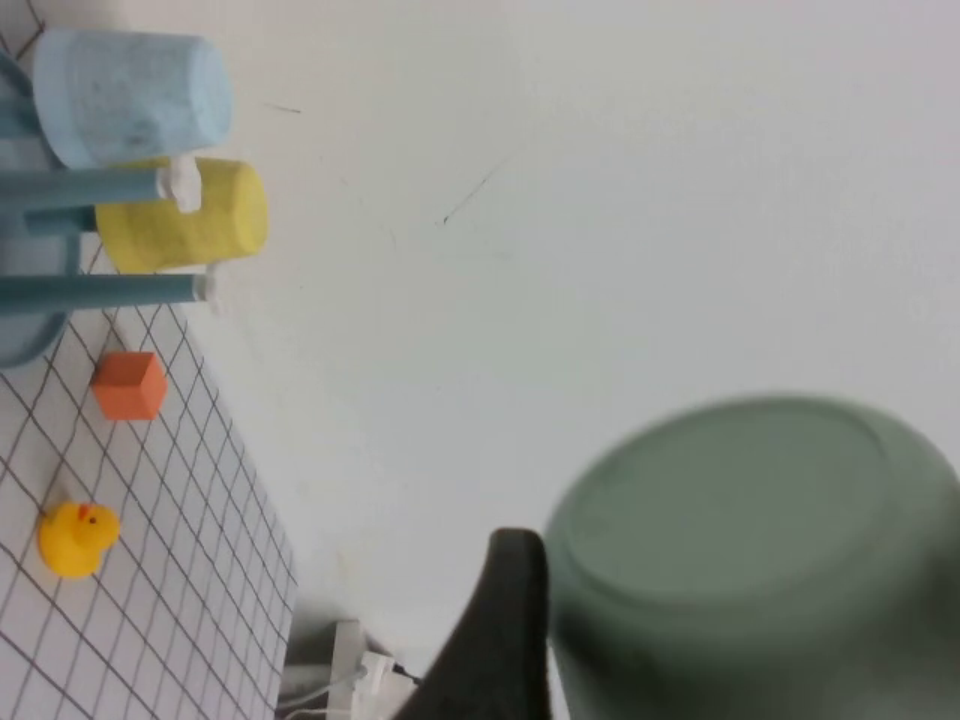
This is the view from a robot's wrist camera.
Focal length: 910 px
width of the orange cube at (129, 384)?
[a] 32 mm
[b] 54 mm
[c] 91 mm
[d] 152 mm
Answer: b
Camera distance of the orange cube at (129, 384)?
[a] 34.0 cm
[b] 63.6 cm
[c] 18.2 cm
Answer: b
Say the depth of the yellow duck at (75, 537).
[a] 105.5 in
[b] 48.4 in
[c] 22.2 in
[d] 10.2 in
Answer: c
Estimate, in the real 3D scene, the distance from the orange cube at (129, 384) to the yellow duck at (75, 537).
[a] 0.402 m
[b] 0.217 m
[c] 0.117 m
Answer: c
